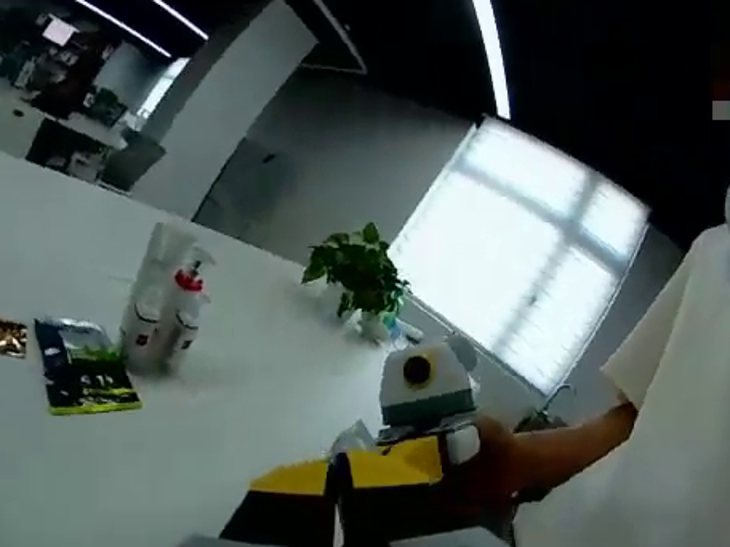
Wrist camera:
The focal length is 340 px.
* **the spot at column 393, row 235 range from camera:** 2799 millimetres
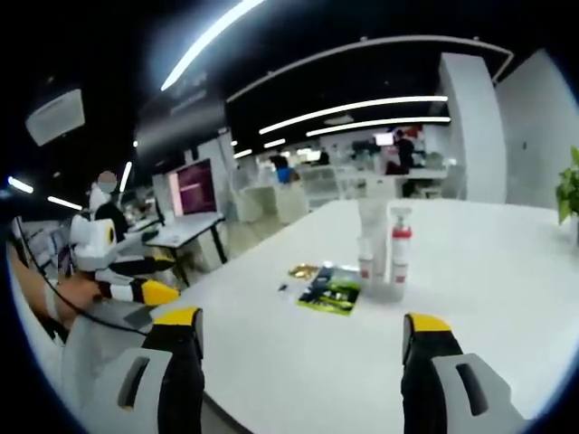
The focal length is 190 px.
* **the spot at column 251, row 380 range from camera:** 207 millimetres
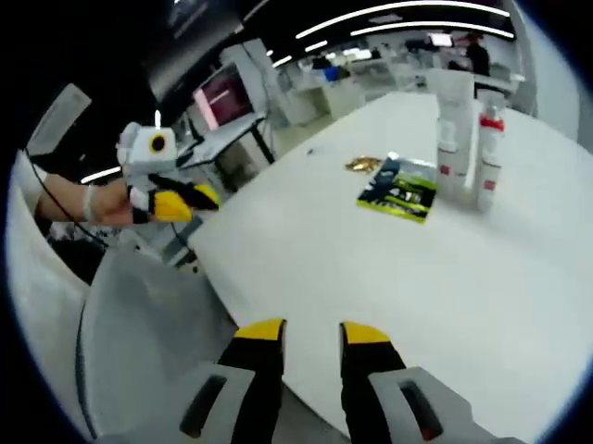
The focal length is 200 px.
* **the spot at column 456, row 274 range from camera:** 170 millimetres
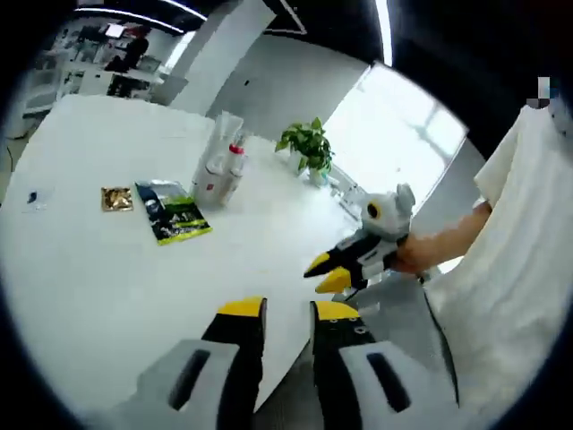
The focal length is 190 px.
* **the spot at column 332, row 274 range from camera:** 244 millimetres
